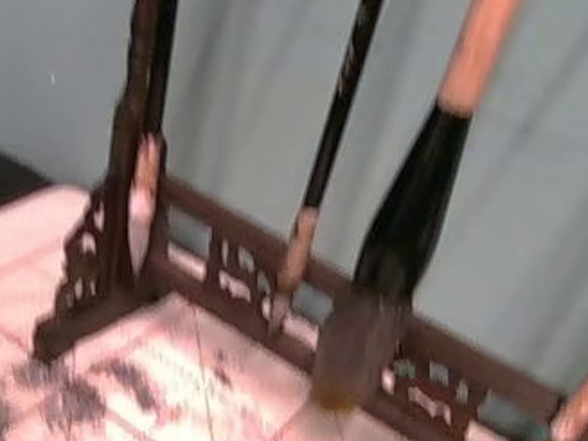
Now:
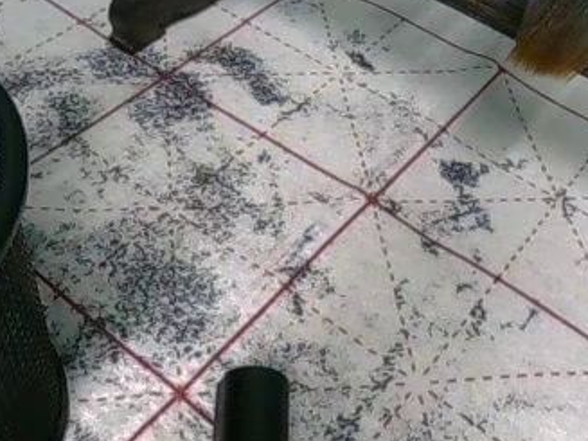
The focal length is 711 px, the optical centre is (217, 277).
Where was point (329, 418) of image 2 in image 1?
out of view
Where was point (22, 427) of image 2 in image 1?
out of view
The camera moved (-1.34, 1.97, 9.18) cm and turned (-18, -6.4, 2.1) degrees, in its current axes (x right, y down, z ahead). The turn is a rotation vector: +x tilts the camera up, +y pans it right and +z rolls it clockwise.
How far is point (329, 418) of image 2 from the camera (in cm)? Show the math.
Match in image 1: out of view, so can't triangulate
Depth by eye ≈ 19.8 cm
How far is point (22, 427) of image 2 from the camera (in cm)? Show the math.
Match in image 1: out of view, so can't triangulate
Depth by eye ≈ 15.9 cm
